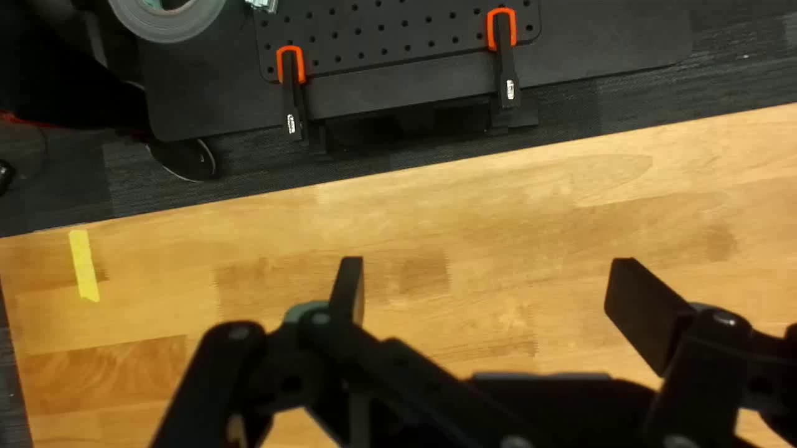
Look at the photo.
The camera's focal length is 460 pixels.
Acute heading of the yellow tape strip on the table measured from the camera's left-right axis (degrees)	81°
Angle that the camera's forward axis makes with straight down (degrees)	8°
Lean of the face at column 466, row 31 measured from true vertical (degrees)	85°
